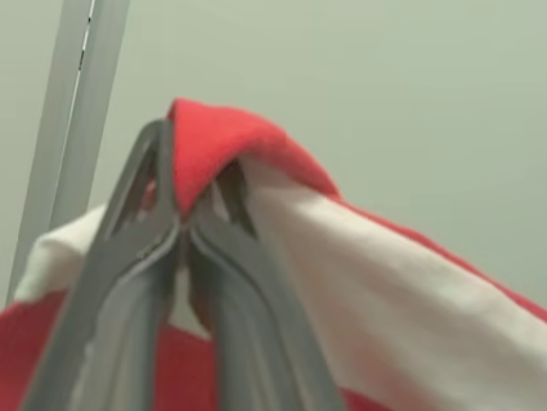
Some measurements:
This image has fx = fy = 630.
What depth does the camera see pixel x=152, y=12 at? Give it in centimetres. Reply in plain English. Seen from the camera, pixel x=152, y=12 lies at a depth of 69.2 centimetres.
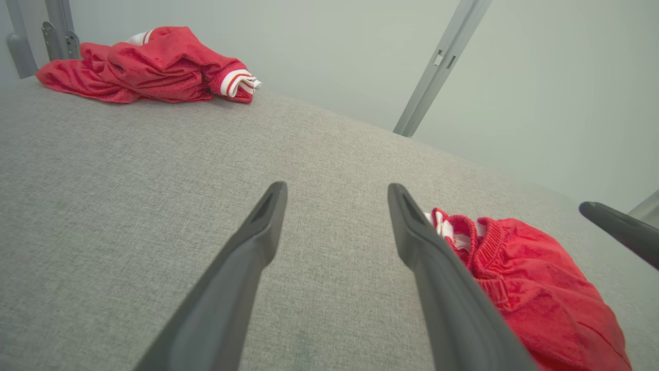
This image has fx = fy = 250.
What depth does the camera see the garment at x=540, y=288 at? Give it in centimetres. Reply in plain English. Seen from the camera, the garment at x=540, y=288 lies at a depth of 19.0 centimetres.
